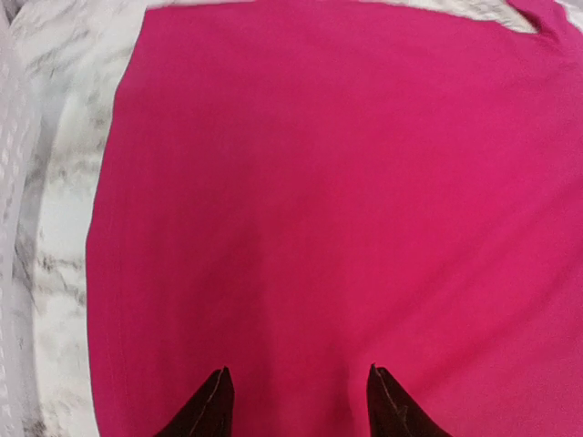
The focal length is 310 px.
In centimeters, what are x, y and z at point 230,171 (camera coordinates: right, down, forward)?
(-3.4, -2.7, 15.2)

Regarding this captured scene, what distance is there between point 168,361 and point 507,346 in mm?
171

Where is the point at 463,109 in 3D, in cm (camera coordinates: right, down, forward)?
(11.0, -7.6, 17.4)

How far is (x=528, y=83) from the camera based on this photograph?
19.5 centimetres

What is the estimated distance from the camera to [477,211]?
0.15 meters

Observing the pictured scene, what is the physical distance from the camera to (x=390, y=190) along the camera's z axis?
153 millimetres

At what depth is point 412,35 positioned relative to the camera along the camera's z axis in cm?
19.8

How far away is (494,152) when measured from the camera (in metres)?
0.17

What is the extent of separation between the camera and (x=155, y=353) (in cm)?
12.4

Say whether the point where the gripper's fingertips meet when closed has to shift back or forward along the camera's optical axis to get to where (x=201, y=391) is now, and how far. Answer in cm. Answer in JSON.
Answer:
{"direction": "back", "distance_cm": 1.7}

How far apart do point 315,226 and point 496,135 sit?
0.14m

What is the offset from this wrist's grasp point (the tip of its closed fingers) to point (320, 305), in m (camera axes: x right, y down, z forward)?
(0.009, -0.017, 0.041)

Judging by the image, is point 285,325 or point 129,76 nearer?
point 285,325

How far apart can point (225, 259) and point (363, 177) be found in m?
0.08

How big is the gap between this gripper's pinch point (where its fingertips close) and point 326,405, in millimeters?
40

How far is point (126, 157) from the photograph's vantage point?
0.15 m

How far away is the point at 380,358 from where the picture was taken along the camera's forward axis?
0.417ft

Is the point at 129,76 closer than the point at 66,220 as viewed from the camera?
No

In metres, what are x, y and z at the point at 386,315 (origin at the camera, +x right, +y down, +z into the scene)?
(0.041, 0.042, 0.133)

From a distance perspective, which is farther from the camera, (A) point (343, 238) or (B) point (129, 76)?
(B) point (129, 76)

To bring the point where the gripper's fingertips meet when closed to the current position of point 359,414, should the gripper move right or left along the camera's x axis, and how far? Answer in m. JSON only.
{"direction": "right", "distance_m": 0.027}

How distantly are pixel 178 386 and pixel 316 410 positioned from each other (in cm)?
6.3

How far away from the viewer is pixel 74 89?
0.569ft

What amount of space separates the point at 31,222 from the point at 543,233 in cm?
31.8

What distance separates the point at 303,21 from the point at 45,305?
0.830ft
